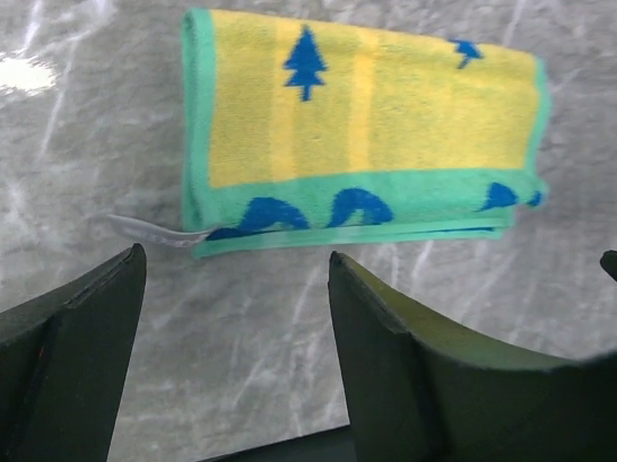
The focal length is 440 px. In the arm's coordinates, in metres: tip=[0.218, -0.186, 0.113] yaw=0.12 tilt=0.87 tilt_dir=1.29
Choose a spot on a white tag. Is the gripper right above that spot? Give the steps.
White tag: at (136, 229)
Going straight down, the gripper lands at: (165, 221)
Offset right in the picture ~ -0.015 m
Offset up in the picture ~ -0.003 m
Picture right, in the arm's axes = (cos(yaw), sin(yaw)) = (cos(0.12), sin(0.12)) = (0.993, 0.120)
Picture up, in the arm's axes = (-sin(yaw), cos(yaw)) = (-0.120, 0.993)
Move = offset right * picture right + offset up * picture up = -0.015 * (0.993, 0.120) + (-0.003) * (-0.120, 0.993) = (-0.015, -0.005) m
Goal = tip + move = (0.218, -0.186) + (-0.015, -0.005) = (0.203, -0.191) m
Distance to move = sqrt((-0.015)**2 + (-0.005)**2) = 0.016 m
Lined up (within 0.02 m)? 0.016 < 0.02, so yes
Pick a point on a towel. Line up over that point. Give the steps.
Towel: at (335, 133)
Going straight down, the gripper lands at: (165, 221)
Offset right in the picture ~ 0.095 m
Offset up in the picture ~ 0.050 m
Picture right, in the arm's axes = (cos(yaw), sin(yaw)) = (cos(0.12), sin(0.12)) = (0.993, 0.120)
Picture up, in the arm's axes = (-sin(yaw), cos(yaw)) = (-0.120, 0.993)
Move = offset right * picture right + offset up * picture up = 0.095 * (0.993, 0.120) + 0.050 * (-0.120, 0.993) = (0.088, 0.061) m
Goal = tip + move = (0.218, -0.186) + (0.088, 0.061) = (0.306, -0.125) m
Distance to move = sqrt(0.088**2 + 0.061**2) = 0.107 m
Lined up already (within 0.02 m)? 0.107 >= 0.02, so no
